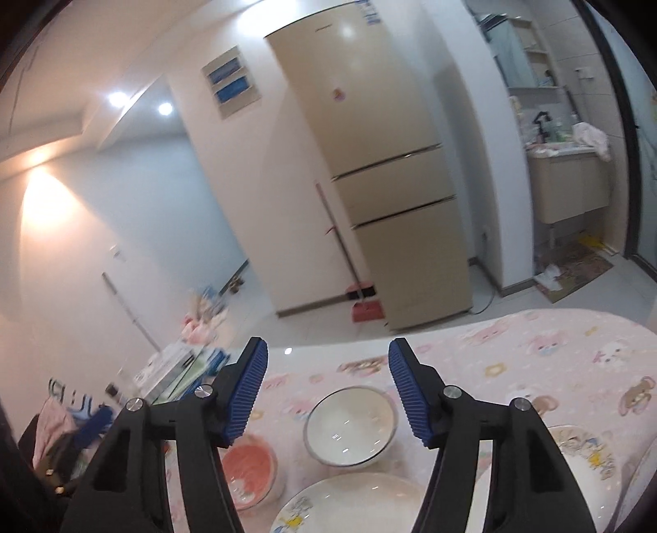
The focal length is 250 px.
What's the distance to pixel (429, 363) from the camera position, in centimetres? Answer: It's roughly 36.5 cm from the lens.
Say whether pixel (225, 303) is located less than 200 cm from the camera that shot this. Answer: no
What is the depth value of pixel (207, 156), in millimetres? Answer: Pixel (207, 156) sits about 1532 mm away.
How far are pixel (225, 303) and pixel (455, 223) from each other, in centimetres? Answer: Around 267.9 cm, point to point.
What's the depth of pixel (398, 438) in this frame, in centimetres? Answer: About 27.4 cm.
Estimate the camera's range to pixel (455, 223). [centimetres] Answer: That's 106.0 cm.
